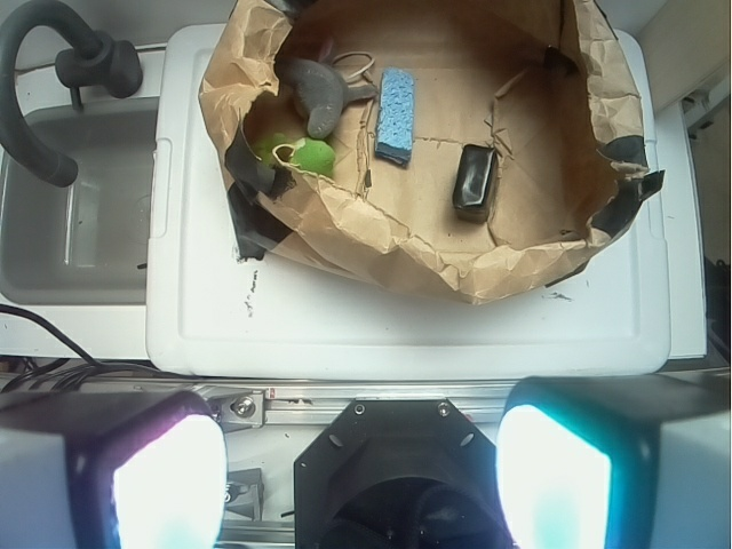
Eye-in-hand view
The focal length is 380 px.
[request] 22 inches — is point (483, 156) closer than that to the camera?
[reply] yep
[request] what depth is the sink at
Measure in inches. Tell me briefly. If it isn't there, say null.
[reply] The sink sits 12.2 inches from the camera.
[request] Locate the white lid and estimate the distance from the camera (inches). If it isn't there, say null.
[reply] (400, 321), 11.2 inches
